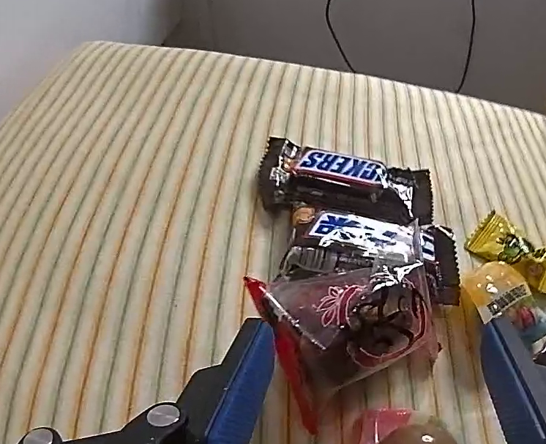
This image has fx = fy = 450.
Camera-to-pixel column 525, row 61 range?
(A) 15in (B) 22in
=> (B)
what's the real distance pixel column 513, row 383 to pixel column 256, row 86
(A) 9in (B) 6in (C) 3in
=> (A)
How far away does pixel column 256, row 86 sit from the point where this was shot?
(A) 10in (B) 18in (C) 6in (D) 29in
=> (A)
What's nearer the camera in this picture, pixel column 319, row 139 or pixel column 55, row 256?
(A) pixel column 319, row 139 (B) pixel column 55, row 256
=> (B)
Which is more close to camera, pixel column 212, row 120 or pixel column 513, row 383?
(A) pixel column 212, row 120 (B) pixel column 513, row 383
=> (B)
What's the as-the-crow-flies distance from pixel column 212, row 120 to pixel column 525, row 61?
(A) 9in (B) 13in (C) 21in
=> (C)
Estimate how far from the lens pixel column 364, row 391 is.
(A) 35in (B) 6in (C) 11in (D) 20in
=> (B)
